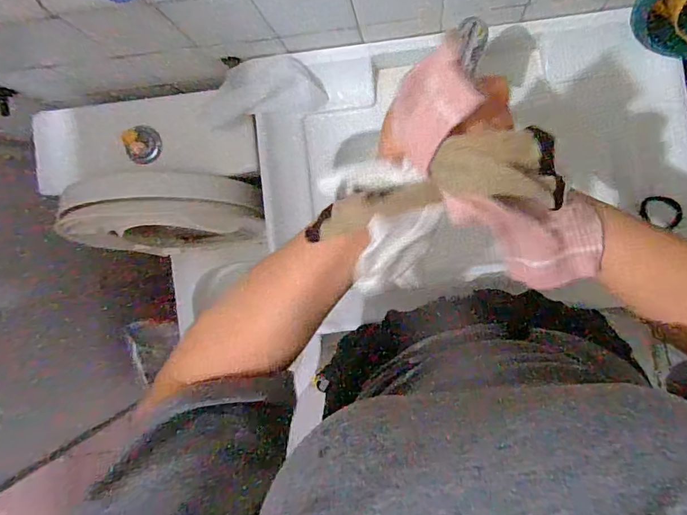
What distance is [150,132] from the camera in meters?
0.68

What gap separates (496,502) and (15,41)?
0.71 metres

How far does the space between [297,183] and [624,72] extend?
1.575 ft

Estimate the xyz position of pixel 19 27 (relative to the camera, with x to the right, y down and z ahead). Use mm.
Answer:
(-388, -284, 549)

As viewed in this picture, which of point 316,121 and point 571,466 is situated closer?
point 571,466

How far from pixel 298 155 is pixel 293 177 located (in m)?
0.03

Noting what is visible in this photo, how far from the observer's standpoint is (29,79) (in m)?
0.62

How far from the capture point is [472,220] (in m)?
0.27

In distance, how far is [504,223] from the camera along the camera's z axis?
0.27m

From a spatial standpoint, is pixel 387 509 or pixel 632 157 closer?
pixel 387 509

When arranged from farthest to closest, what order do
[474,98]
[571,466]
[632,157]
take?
[632,157], [474,98], [571,466]

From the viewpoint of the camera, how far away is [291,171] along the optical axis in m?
0.64

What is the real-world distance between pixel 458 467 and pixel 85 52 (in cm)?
66.1

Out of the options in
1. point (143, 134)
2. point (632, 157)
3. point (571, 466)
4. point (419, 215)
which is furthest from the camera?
point (143, 134)

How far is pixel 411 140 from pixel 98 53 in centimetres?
52.7

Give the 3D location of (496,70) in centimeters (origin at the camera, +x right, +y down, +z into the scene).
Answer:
(21.9, -27.0, 57.6)

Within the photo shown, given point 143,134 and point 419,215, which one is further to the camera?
point 143,134

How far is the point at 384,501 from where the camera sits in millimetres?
198

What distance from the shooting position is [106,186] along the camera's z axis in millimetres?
713

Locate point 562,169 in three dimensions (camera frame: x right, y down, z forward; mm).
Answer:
(325, -132, 603)

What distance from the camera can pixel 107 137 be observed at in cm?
68.8

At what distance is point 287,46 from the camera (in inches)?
23.32

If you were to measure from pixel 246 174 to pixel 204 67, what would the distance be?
0.534 feet
